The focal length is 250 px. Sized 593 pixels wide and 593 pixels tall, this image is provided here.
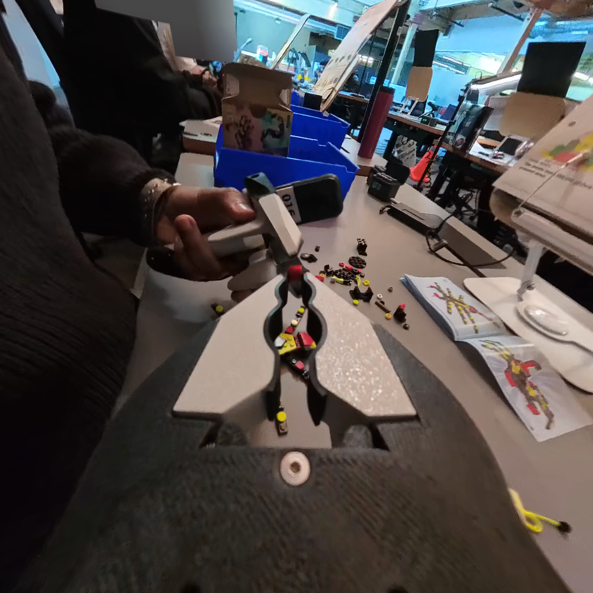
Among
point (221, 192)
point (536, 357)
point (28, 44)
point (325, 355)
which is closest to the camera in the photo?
point (325, 355)

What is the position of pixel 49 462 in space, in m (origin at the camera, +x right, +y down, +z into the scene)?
(-0.147, 0.099, 0.148)

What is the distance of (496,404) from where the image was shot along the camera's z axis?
0.278 m

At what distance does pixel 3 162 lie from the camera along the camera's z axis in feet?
0.460

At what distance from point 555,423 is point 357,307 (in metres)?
0.246

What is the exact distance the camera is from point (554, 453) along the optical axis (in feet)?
0.813

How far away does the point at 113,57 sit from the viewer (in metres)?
0.727

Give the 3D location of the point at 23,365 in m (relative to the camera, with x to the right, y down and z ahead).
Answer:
(-0.147, 0.037, 0.134)

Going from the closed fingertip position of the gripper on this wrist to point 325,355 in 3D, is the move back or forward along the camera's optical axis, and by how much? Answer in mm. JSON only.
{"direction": "back", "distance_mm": 72}

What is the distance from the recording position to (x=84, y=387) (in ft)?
0.562

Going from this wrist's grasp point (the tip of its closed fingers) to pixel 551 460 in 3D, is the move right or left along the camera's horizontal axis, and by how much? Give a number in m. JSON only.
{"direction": "right", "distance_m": 0.247}

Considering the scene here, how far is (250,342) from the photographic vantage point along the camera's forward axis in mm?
85

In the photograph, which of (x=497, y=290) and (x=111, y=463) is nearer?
(x=111, y=463)

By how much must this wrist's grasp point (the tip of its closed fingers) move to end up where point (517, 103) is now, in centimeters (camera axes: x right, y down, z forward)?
(134.9, -116.3, 136.8)

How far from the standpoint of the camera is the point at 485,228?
6.958 feet

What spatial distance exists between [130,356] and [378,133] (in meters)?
1.054

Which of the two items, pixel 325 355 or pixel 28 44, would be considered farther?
pixel 28 44

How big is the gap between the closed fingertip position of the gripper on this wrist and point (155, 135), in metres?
1.034

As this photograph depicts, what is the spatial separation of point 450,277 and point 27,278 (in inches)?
21.75

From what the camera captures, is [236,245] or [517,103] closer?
[236,245]

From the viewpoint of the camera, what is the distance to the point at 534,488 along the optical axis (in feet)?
0.721

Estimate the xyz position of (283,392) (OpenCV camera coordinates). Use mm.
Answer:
(-12, 92, 241)

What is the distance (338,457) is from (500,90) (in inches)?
101.07

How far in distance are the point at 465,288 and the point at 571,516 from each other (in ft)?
1.047

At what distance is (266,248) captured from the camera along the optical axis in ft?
0.756

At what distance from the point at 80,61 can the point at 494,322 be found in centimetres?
123.4

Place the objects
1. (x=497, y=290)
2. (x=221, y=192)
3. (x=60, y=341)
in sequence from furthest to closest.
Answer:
(x=497, y=290)
(x=221, y=192)
(x=60, y=341)
